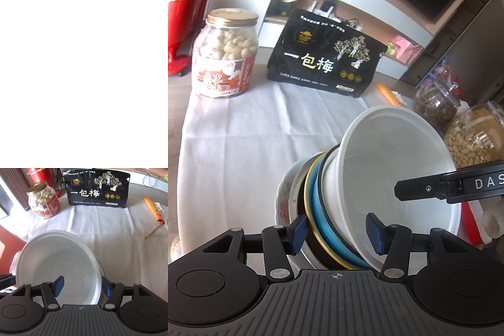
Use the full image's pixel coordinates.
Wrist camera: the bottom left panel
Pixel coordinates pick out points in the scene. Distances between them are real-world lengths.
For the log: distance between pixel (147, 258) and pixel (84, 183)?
Around 0.34 metres

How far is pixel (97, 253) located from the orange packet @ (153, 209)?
Around 0.34 metres

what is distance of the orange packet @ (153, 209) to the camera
Around 0.32 metres

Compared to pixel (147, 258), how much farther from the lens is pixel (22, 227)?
Around 0.69 metres

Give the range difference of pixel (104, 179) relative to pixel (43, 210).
Around -0.06 metres

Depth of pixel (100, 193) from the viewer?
Around 0.31 metres

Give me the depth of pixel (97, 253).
Around 0.29 metres

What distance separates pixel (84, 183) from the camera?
Around 0.29 metres

